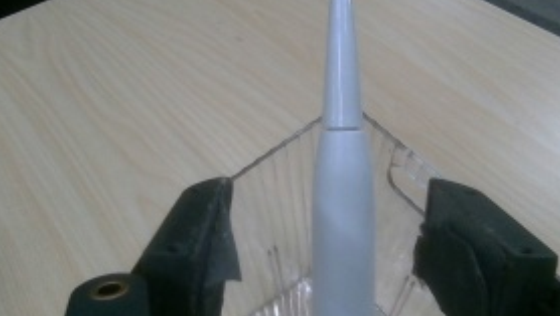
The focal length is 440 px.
<question>Please tell me the depth of point [87, 210] as seen from the camera. Reply in plain English.</question>
<answer>From the viewpoint of this photo, point [87, 210] is 28.9 cm away.</answer>
<question>Depth check: is point [250, 97] in front of point [65, 45] from the camera's point of view? (yes/no)</question>
<answer>Yes.</answer>
<question>does the camera sit more than 73 cm from point [129, 51]
(yes/no)</question>
<answer>No.</answer>
<question>Looking at this photo, what's the depth of point [248, 101]? Reply in plain English.</question>
<answer>Point [248, 101] is at a depth of 34.5 cm.</answer>
<question>Tell me whether point [69, 145] is closer to the camera than point [367, 228]. (yes/no)</question>
<answer>No.</answer>
<question>What is the distance between point [65, 45] and point [248, 101], measured point to point? Reply in plain English.</question>
<answer>The distance from point [65, 45] to point [248, 101] is 19.2 cm.</answer>
<question>Estimate the real-world distance between point [129, 51] and point [69, 145]. Reply in plain English.</question>
<answer>The segment joining point [129, 51] and point [69, 145] has a length of 11.2 cm.</answer>
